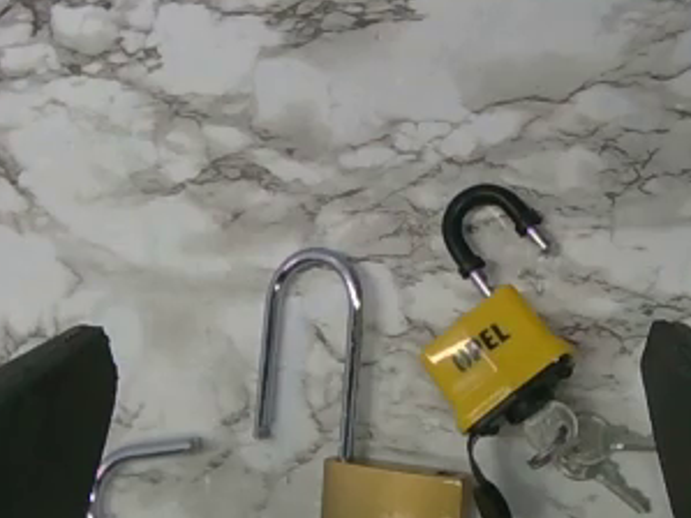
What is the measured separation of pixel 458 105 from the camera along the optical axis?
1.168 feet

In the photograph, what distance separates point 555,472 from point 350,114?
0.16m

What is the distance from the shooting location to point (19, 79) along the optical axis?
441 millimetres

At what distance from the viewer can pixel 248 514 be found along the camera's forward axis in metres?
0.38

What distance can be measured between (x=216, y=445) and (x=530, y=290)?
0.15 m

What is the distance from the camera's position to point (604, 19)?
33.5 centimetres

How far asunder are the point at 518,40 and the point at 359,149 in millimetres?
77

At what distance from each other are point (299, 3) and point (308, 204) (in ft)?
0.28

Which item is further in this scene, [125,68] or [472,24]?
[125,68]

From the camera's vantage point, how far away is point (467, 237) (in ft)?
1.16

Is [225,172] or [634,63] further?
[225,172]

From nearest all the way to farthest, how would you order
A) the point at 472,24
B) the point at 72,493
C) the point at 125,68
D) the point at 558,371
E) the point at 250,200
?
the point at 72,493
the point at 558,371
the point at 472,24
the point at 250,200
the point at 125,68

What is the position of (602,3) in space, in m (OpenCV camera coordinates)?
(0.098, -0.097, 0.336)

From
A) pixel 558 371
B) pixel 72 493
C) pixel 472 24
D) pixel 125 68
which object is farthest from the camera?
pixel 125 68

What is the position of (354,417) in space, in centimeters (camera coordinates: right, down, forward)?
(0.4, 6.2, 36.1)

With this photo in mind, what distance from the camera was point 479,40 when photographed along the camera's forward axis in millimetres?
354

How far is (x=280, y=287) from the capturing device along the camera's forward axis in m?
0.38

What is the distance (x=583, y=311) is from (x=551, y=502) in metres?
0.07

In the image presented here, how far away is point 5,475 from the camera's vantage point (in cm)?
11.6

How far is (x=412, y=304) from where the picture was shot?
359mm

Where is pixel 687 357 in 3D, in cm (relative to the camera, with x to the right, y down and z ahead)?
(4.9, 1.4, 12.6)

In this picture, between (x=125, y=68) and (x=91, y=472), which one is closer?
(x=91, y=472)

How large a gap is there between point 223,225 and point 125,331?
66 millimetres
